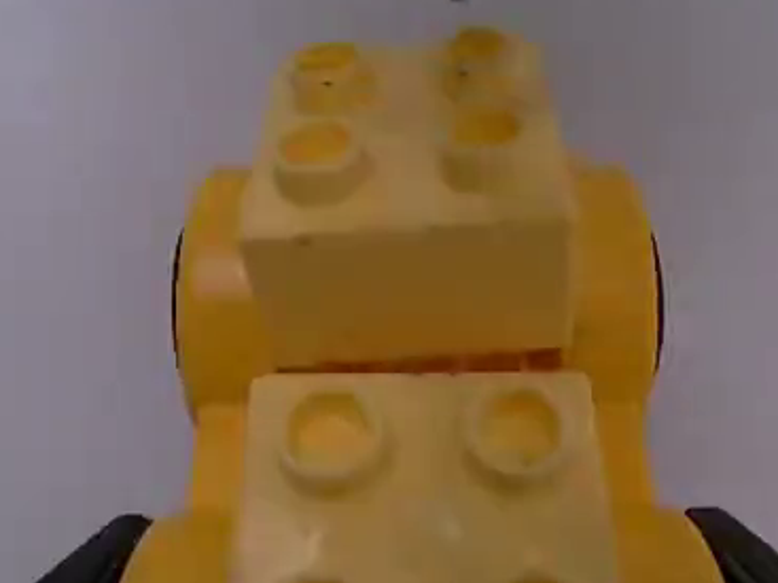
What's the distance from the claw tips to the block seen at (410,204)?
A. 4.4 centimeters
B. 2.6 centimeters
A
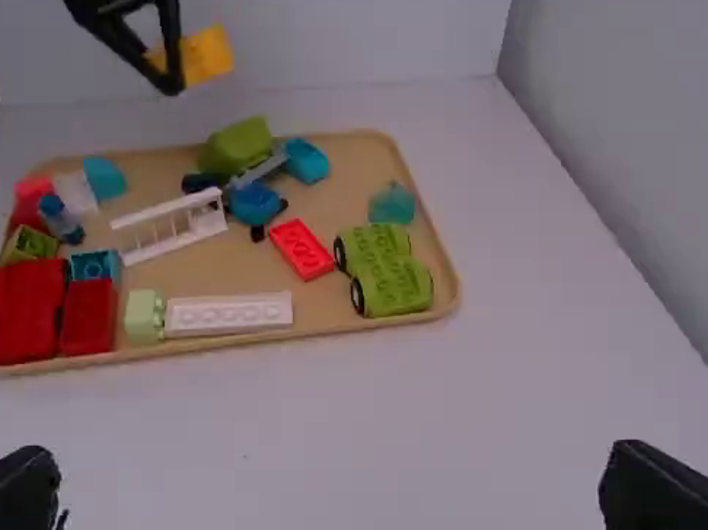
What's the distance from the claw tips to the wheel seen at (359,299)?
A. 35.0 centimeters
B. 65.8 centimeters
A
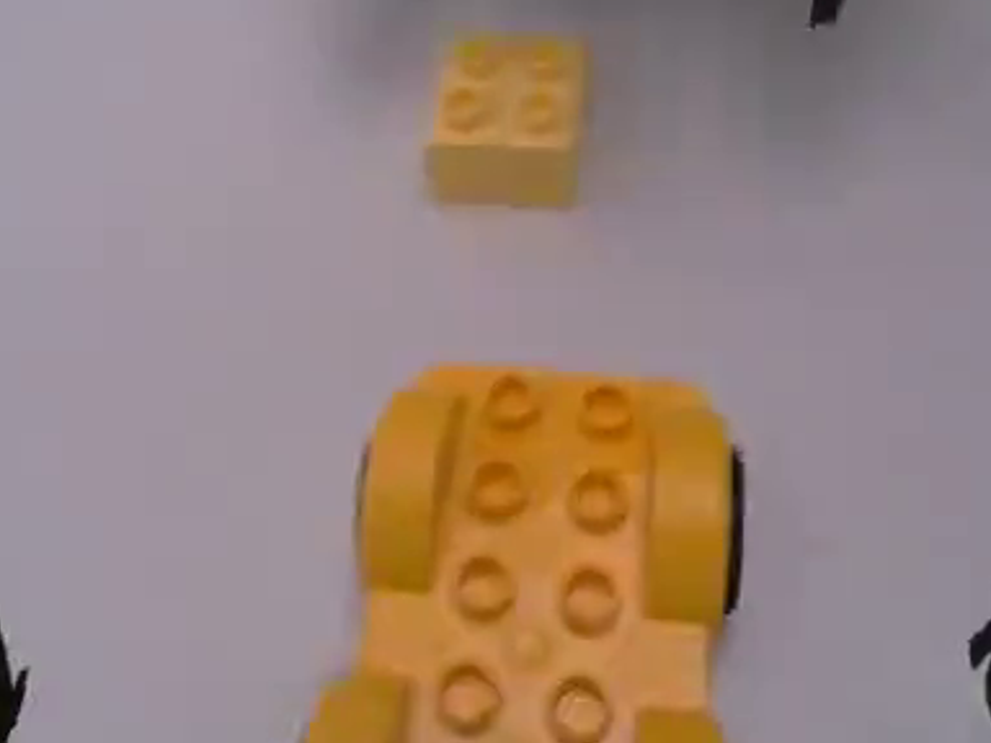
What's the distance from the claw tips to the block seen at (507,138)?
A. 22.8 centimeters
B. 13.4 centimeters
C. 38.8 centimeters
B
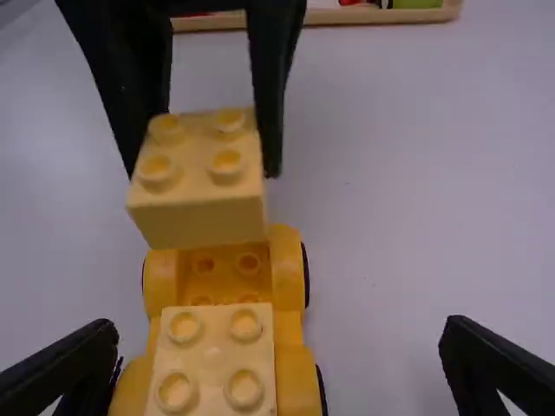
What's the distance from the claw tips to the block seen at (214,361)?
1.9 centimeters
